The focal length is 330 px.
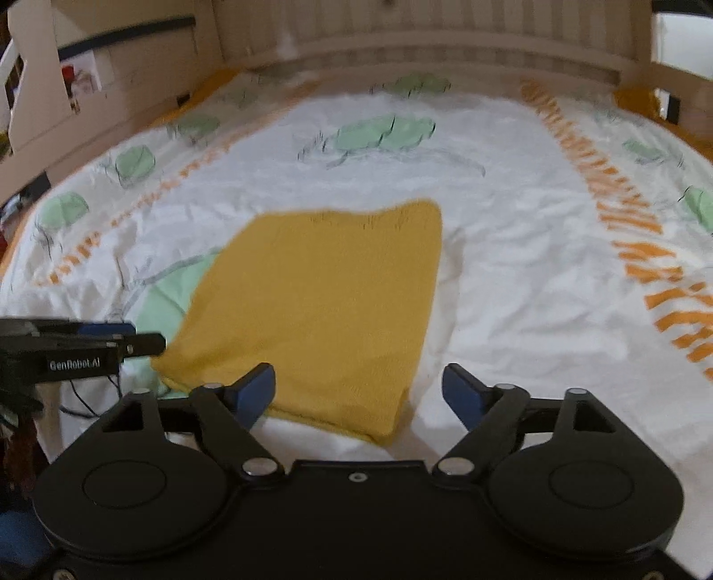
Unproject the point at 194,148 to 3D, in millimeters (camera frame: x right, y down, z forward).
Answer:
(-485, -421, 816)

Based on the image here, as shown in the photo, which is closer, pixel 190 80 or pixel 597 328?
pixel 597 328

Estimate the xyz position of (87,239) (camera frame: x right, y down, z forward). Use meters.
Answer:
(-0.529, -0.104, 0.475)

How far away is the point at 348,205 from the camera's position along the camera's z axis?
16.89 inches

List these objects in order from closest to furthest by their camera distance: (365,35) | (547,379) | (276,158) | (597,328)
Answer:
(547,379) → (597,328) → (276,158) → (365,35)

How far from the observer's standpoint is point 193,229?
0.43 metres

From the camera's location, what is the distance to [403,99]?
2.890 feet

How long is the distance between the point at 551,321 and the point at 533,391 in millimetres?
69

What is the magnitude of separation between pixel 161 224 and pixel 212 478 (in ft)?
1.74

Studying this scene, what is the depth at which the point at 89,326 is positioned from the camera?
0.633ft

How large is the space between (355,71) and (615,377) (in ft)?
4.62

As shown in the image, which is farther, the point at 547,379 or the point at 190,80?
the point at 190,80

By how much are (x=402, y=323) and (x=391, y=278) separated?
0.04 metres

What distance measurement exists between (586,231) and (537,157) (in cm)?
23.2

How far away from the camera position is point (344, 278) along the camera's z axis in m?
0.27

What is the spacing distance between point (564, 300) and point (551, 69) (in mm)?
1282

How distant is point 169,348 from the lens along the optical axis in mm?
250

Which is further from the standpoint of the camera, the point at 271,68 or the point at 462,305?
the point at 271,68

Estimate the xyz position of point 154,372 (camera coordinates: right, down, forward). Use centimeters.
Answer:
(-17.3, 6.7, 23.5)

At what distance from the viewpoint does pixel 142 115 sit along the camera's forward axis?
0.93m

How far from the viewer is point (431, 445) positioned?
16.7 cm

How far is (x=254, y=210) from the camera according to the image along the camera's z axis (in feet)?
1.49

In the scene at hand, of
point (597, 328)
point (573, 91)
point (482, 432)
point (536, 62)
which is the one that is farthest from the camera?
point (536, 62)
